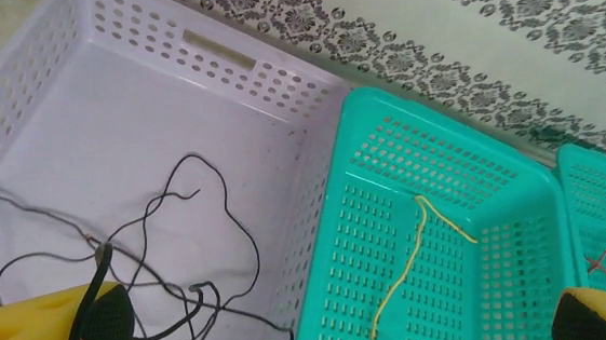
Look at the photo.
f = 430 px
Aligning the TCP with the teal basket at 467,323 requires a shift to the right.
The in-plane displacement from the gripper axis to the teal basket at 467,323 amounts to 13.4 centimeters to the right and 28.9 centimeters down.
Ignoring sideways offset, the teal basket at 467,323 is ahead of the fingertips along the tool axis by 25.5 centimeters.
